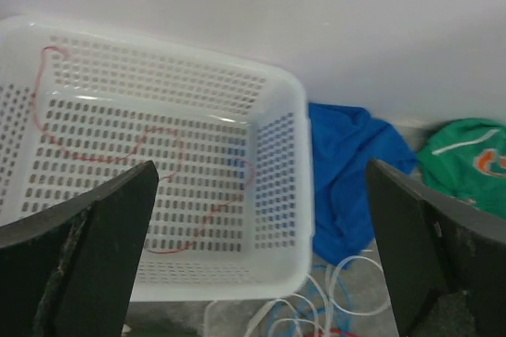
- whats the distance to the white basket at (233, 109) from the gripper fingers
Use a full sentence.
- The gap from the gripper tips to the white basket at (233, 109) is around 364 millimetres.
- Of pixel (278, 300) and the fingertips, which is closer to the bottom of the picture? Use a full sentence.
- Pixel (278, 300) is closer to the bottom edge than the fingertips.
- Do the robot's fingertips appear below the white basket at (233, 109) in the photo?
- Yes.
